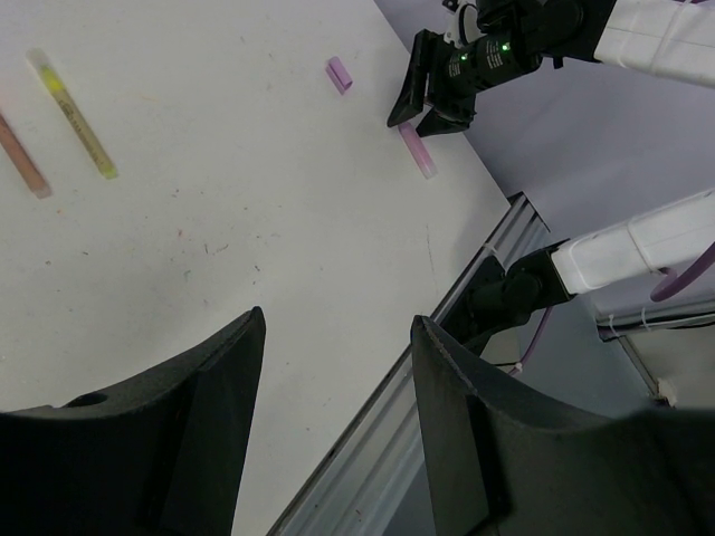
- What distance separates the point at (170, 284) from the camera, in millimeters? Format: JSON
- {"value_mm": 379}
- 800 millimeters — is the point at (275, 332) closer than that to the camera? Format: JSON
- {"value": true}
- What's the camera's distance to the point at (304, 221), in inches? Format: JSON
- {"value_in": 19.0}
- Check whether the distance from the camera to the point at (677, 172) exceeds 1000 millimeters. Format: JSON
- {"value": false}
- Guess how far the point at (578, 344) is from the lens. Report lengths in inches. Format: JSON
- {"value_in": 29.5}
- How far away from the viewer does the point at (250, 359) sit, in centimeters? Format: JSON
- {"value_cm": 13.3}
